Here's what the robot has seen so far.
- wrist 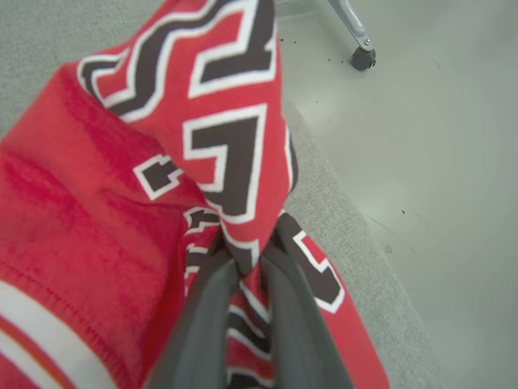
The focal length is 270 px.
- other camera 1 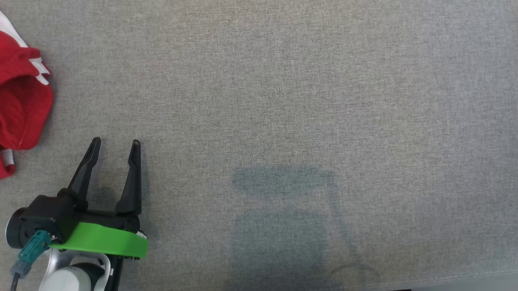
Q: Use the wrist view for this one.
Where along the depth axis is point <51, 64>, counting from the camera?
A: 14.2 centimetres.
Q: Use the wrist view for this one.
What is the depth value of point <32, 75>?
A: 13.6 centimetres.
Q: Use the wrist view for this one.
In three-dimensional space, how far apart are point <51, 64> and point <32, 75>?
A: 1.3 centimetres.
